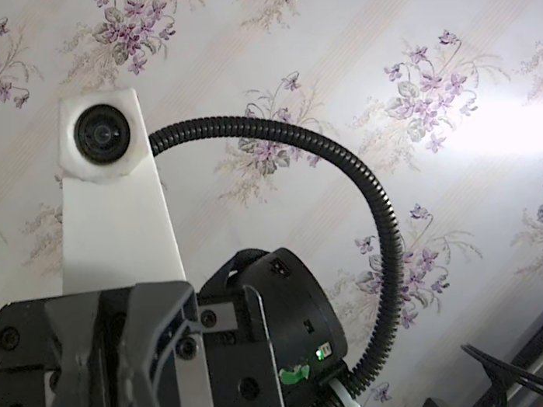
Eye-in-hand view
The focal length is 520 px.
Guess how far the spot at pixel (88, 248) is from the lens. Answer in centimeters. Its depth is about 18.5cm.
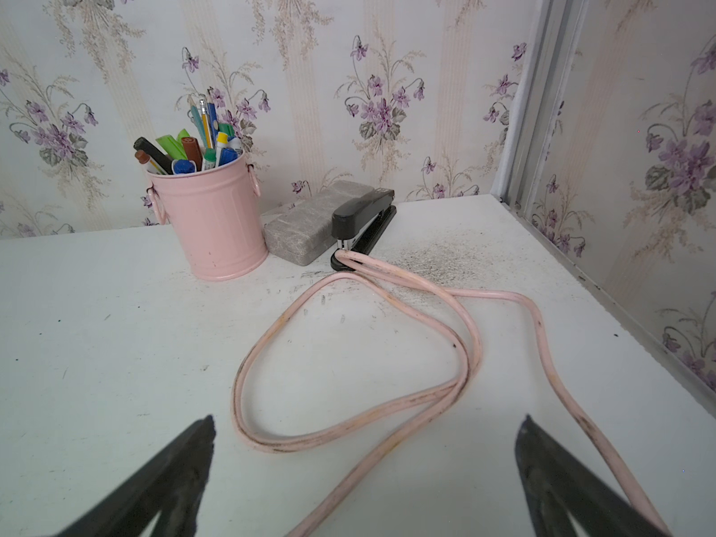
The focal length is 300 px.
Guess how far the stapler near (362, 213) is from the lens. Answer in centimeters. Its depth is about 33.9cm.
